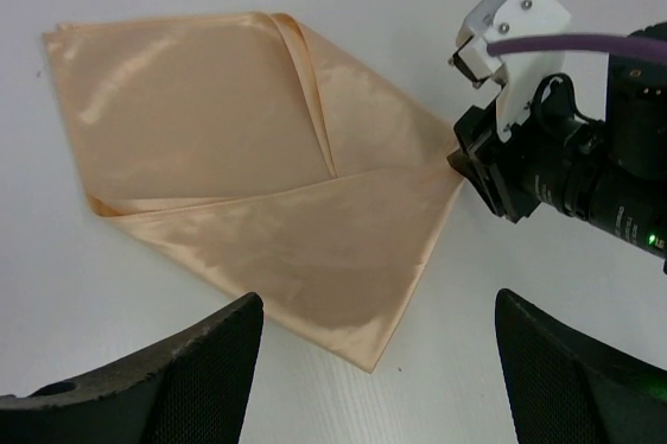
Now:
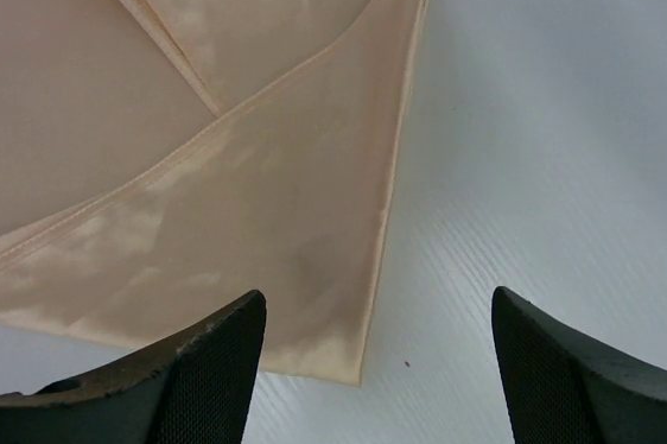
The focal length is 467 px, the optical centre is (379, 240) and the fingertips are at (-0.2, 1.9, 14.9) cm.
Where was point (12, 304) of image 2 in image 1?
[179, 240]
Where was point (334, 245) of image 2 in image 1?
[383, 274]
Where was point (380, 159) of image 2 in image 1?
[422, 236]
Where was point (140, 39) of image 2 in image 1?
[305, 119]
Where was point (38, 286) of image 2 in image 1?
[198, 235]
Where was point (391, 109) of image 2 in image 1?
[433, 212]
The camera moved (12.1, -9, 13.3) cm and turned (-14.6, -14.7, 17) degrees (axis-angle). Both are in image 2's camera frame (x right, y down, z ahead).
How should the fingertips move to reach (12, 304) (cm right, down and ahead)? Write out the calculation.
Match in image 1: (179, 240)
Lens distortion: small
Corrected for the turn = (179, 240) rotated by (14.6, 14.7, -17) degrees = (297, 163)
Parallax in x = 297 - 12 = 285 px
Pixels from centre = 297 - 379 = -82 px
Depth = (focal length * move right - pixels from centre * move ahead) / parallax = (467 * 12.1 - (-82) * 13.3) / 285 = (5650.7 - (-1090.6)) / 285 = 6741.3 / 285 = 23.7 cm
Right of the camera: about -18.9 cm
Down from the camera: about 3.3 cm
Offset = (right, down, depth) - fingertips = (-18.9, 3.3, 23.7) - (-0.2, 1.9, 14.9) = (-18.7, 1.4, 8.8) cm
Would closing now pinch that exact spot? no
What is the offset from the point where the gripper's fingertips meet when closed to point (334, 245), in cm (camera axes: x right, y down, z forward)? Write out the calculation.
Match in image 1: (383, 274)
Lens distortion: small
Corrected for the turn = (383, 274) rotated by (14.6, 14.7, -17) degrees = (498, 133)
Parallax in x = 498 - 334 = 164 px
Pixels from centre = 498 - 379 = 119 px
Depth = (focal length * move right - pixels from centre * move ahead) / parallax = (467 * 12.1 - 119 * 13.3) / 164 = (5650.7 - 1582.7) / 164 = 4068 / 164 = 24.8 cm
Right of the camera = (x - centre x) * depth / focal length = (334 - 379) * 24.8 / 467 = -2.4 cm
Down from the camera = (y - centre y) * depth / focal length = (245 - 240) * 24.8 / 467 = 0.3 cm
Offset = (right, down, depth) - fingertips = (-2.4, 0.3, 24.8) - (-0.2, 1.9, 14.9) = (-2.2, -1.6, 9.9) cm
Would closing now pinch that exact spot? no
